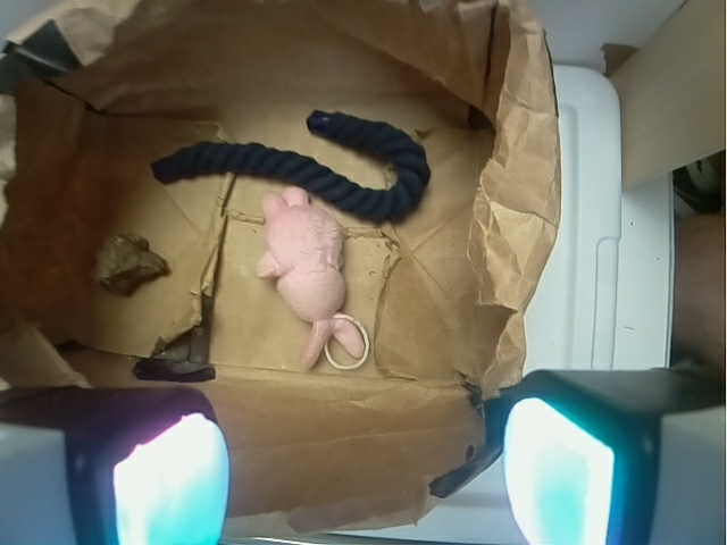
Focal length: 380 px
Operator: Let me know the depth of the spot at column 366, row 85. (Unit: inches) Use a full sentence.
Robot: From the lens, the spot at column 366, row 85 is about 8.9 inches away.
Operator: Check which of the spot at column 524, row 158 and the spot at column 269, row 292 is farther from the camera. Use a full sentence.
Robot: Given the spot at column 524, row 158 and the spot at column 269, row 292, the farther one from the lens is the spot at column 269, row 292.
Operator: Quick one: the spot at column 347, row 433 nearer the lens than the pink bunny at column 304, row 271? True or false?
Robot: True.
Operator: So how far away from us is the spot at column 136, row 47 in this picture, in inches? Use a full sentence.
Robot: Measured from the camera, the spot at column 136, row 47 is 7.3 inches away.
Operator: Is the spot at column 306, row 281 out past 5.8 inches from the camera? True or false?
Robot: True.
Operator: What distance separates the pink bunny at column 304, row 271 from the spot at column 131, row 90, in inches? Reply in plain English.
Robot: Straight-line distance, the pink bunny at column 304, row 271 to the spot at column 131, row 90: 6.3 inches.
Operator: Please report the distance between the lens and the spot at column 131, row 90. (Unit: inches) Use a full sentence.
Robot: The range from the camera to the spot at column 131, row 90 is 8.8 inches.
